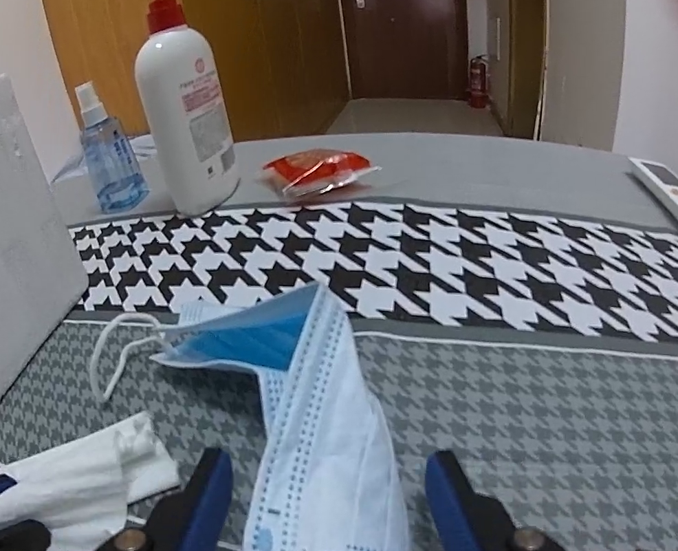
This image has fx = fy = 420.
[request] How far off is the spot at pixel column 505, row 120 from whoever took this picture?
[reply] 260.7 cm.
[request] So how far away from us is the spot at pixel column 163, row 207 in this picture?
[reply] 34.4 cm.
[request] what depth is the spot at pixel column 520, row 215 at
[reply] 27.1 cm.
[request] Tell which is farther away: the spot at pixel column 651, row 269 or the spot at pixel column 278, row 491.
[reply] The spot at pixel column 651, row 269.
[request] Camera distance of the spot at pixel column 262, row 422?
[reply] 15.9 cm.
